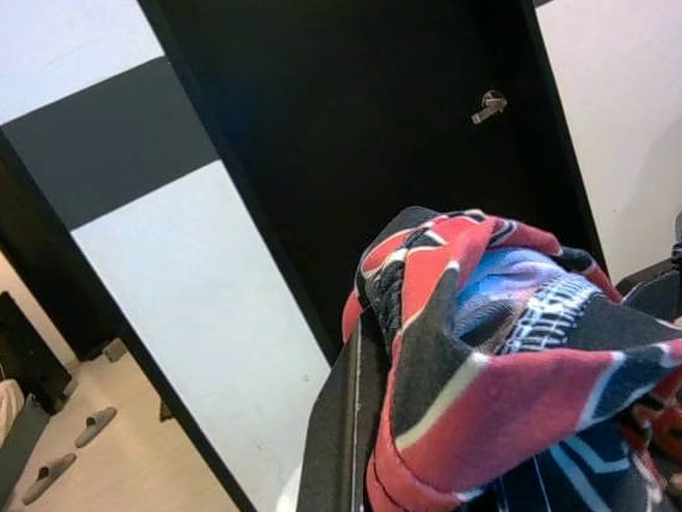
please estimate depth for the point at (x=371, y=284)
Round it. Depth: 9 centimetres.
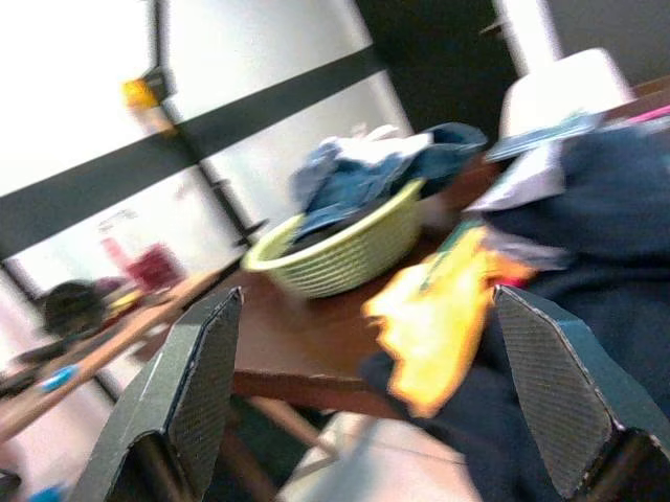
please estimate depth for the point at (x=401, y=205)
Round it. Depth: 55 centimetres.
